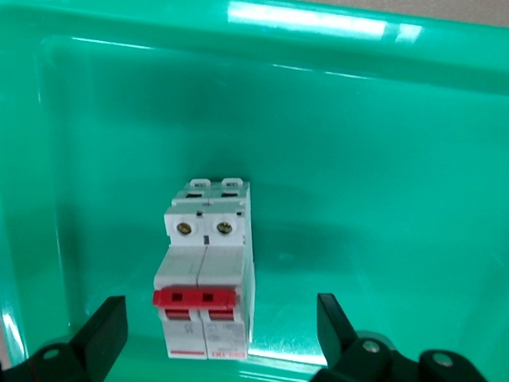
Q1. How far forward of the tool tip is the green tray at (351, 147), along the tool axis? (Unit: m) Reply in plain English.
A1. The axial distance from the jaws to the green tray at (351, 147) is 0.011 metres.

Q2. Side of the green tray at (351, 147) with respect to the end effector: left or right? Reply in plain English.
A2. With the gripper as reference, the green tray at (351, 147) sits to the right.

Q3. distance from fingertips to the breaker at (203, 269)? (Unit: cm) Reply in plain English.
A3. The Euclidean distance from the gripper fingertips to the breaker at (203, 269) is 4.1 centimetres.

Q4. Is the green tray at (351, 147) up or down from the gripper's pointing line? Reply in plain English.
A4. In gripper coordinates, the vertical direction toward the green tray at (351, 147) is up.

